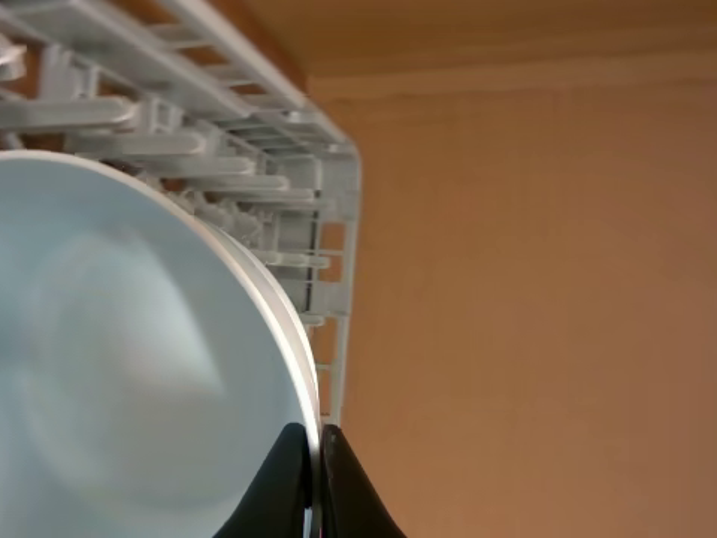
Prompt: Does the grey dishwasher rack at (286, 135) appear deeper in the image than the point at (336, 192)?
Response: No.

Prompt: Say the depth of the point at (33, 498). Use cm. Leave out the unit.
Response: 12.4

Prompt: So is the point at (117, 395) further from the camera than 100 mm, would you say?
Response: Yes.

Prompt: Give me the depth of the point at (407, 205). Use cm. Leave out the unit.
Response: 54.8

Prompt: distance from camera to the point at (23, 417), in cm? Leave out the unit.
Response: 12.9

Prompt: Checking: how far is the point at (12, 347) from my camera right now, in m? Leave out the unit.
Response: 0.128

